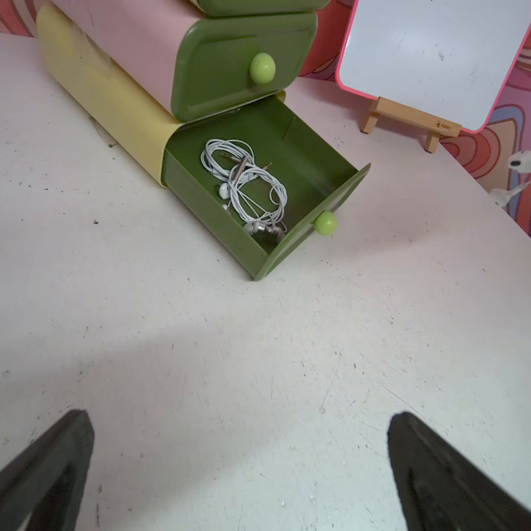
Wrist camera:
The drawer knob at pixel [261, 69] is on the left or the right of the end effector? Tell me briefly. That's right.
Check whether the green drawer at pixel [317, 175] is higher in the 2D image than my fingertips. Yes.
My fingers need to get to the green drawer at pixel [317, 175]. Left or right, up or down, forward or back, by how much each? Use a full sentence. The green drawer at pixel [317, 175] is 0.10 m to the right, 0.00 m up and 0.34 m forward.
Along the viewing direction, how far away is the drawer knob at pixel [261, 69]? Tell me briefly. Looks like 0.26 m.
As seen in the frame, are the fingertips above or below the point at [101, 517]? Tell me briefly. In the frame, the fingertips are above the point at [101, 517].
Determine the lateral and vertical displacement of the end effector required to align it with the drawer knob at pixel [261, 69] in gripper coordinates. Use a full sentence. Move the gripper 0.01 m to the right and 0.11 m up.
